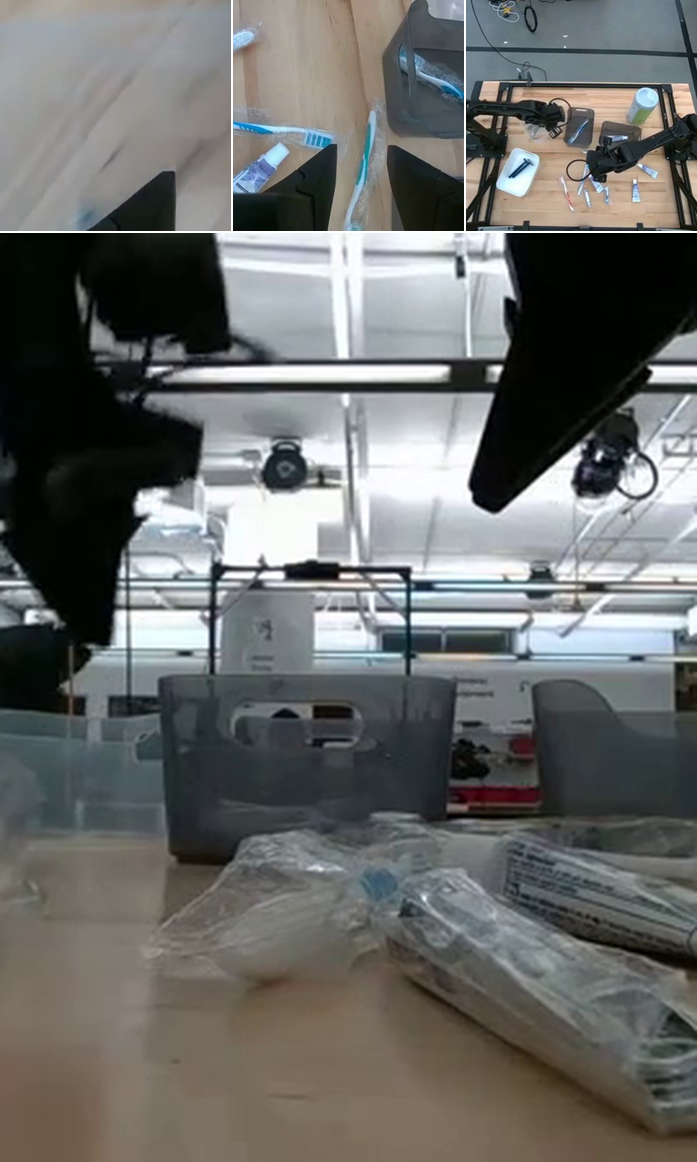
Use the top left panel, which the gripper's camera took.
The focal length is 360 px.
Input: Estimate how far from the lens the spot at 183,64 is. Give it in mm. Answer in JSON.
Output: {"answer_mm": 218}
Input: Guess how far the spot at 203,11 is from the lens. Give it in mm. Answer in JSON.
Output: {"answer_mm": 215}
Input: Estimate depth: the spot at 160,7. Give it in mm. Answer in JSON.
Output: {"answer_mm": 224}
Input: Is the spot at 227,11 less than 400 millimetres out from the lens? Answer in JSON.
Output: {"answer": true}
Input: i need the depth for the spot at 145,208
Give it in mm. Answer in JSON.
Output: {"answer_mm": 79}
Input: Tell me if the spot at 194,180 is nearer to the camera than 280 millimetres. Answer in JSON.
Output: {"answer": true}
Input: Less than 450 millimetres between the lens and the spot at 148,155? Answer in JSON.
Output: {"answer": true}
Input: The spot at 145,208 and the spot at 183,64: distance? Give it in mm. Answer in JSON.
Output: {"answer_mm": 153}
